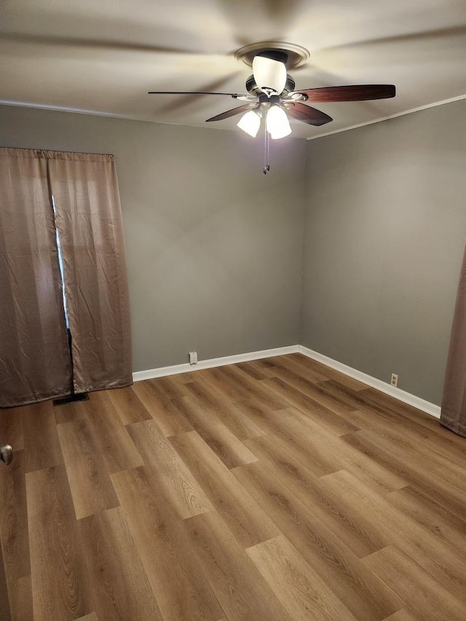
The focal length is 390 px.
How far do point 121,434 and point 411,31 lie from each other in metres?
3.00

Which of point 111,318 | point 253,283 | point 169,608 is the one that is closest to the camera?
point 169,608

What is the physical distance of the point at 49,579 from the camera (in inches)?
69.2

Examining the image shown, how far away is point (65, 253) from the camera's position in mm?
3346

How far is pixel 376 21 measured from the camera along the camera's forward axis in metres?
1.70

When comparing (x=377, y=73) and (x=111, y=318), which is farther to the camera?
(x=111, y=318)

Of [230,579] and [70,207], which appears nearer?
[230,579]

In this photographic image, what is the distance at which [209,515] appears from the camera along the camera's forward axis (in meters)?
2.15

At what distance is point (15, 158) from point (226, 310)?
92.6 inches

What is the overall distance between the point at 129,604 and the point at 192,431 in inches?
55.3

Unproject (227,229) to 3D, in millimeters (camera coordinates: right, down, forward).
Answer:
(-57, -842, 4082)

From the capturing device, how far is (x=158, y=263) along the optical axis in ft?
12.6

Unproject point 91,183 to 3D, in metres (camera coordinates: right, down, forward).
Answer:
(-1.21, -1.08, 3.34)

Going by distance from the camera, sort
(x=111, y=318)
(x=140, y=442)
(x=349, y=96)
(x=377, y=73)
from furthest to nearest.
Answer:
(x=111, y=318), (x=140, y=442), (x=377, y=73), (x=349, y=96)

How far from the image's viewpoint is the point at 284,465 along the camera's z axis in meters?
2.59

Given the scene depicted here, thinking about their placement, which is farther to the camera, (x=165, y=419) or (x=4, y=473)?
(x=165, y=419)

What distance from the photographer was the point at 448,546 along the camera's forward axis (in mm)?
1941

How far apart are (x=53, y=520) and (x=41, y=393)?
5.27ft

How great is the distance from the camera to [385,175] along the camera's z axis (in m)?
3.44

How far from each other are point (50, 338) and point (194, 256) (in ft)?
5.04

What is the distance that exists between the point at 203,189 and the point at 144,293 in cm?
119

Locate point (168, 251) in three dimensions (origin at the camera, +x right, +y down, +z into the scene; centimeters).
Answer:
(-63, -58, 386)

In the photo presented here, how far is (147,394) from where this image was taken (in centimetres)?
363
